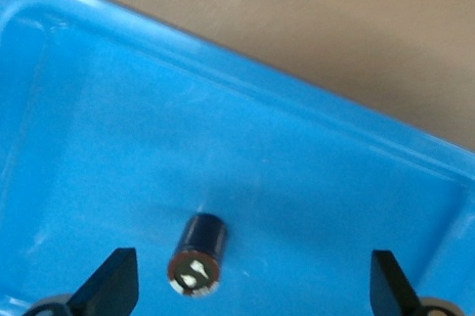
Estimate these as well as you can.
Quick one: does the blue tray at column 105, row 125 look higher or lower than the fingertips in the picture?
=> Higher.
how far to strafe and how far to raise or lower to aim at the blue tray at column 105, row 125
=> 4.0 inches to the left; 2.1 inches up.
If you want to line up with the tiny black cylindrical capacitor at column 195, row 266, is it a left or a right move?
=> Left.
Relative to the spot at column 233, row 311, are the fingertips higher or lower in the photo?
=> Higher.
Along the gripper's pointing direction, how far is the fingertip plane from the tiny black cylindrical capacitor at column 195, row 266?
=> 2.3 inches.
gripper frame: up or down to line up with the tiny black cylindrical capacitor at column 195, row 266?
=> Down.
